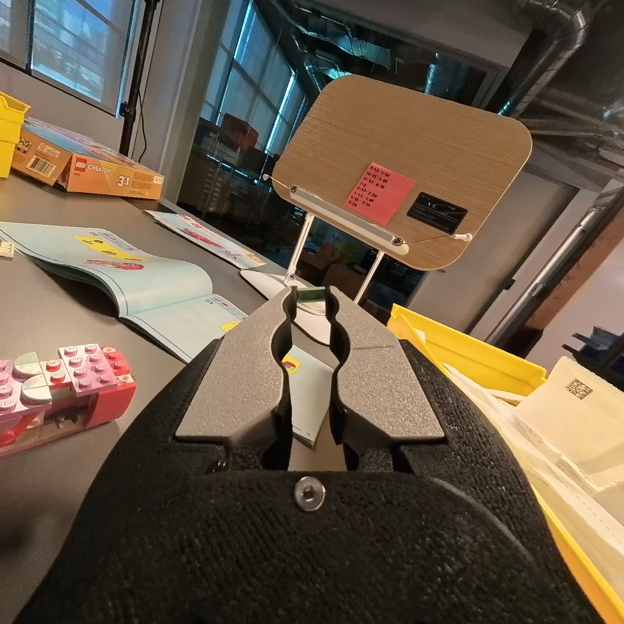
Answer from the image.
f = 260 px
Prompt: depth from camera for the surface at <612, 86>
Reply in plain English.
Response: Along the camera's viewing axis, the surface at <612, 86> is 229.3 cm out.

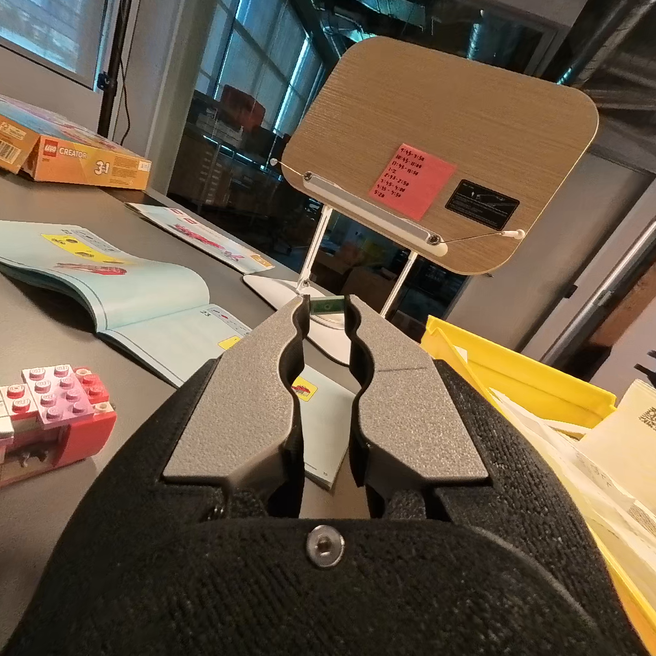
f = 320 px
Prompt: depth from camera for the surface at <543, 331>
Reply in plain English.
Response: Along the camera's viewing axis, the surface at <543, 331> is 357.7 cm out.

